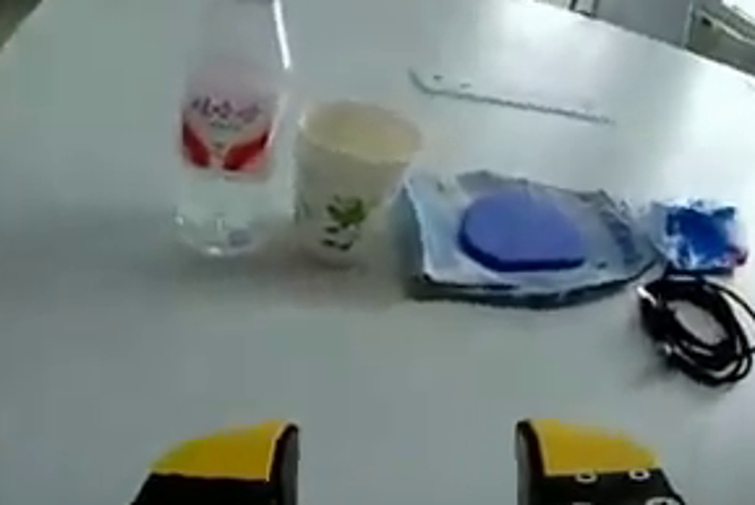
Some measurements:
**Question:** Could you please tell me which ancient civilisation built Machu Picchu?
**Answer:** The Inca civilisation.

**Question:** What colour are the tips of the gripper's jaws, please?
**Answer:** The gripper's jaws are yellow and black.

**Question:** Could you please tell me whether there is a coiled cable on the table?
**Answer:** Yes, there is.

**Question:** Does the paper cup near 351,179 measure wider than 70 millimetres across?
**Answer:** No

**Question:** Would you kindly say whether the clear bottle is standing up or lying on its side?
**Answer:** The clear bottle is standing upright.

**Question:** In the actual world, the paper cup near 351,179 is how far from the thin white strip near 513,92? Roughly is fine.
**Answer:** Roughly 426 millimetres.

